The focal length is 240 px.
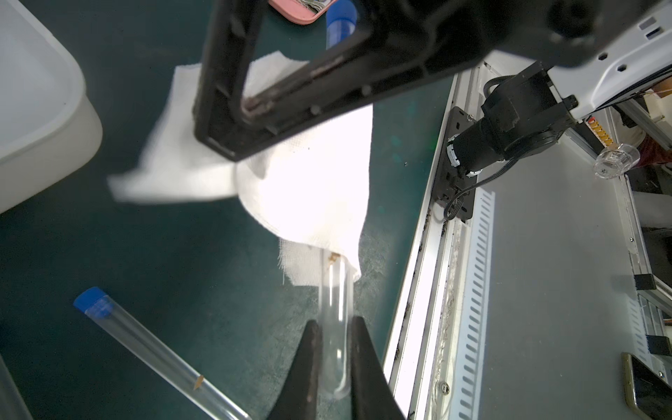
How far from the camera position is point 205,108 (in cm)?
6.5

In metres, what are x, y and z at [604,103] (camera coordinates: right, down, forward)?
(0.288, -0.098, 0.249)

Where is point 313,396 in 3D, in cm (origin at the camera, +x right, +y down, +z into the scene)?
(-0.5, 5.0, 6.5)

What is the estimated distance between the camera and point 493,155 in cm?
32.8

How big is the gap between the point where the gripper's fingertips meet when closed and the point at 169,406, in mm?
176

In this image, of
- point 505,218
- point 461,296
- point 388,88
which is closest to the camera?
point 388,88

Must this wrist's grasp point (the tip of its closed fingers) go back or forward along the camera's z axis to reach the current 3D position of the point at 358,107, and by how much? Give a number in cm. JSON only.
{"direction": "back", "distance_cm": 3.1}

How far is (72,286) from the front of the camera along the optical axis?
0.180 m

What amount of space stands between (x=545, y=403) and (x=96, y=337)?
49.2cm

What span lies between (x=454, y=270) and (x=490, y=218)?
0.125m

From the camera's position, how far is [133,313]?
0.616ft

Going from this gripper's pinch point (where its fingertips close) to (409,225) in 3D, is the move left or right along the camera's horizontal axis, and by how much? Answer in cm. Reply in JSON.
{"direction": "right", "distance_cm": 10.4}

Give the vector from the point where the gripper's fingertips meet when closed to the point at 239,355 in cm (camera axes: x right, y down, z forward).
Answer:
(-8.0, 7.3, 10.9)

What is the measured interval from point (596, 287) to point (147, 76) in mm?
746

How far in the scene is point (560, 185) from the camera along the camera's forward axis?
492mm

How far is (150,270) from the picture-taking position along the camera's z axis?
0.200 meters

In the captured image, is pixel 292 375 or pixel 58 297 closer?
pixel 292 375

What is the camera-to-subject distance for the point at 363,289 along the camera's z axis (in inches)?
10.42

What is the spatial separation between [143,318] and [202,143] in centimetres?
19.3

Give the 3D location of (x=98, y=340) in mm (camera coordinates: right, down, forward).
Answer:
(-175, 97, 176)

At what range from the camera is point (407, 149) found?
36.2cm

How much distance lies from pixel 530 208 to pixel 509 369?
263mm

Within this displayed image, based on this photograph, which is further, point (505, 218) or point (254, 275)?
point (505, 218)

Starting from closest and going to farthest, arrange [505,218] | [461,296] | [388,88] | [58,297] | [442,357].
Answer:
[388,88] → [58,297] → [442,357] → [461,296] → [505,218]

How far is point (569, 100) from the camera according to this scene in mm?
256

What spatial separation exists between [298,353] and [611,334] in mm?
603
